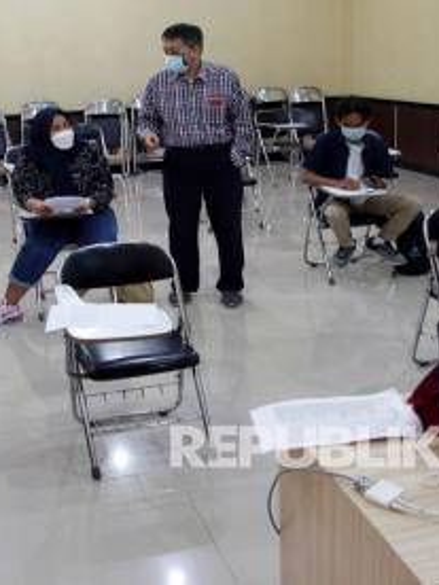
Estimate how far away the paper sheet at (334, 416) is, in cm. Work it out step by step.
Edges: (253, 427), (413, 412)
Physical size: about 32.9 cm
Apparent size = sqrt((413 - 253)^2 + (427 - 412)^2) = 161 px
Focal length: about 800 px
Distance = focal length * physical size / apparent size = 800 * 32.9 / 161 = 163.5 cm
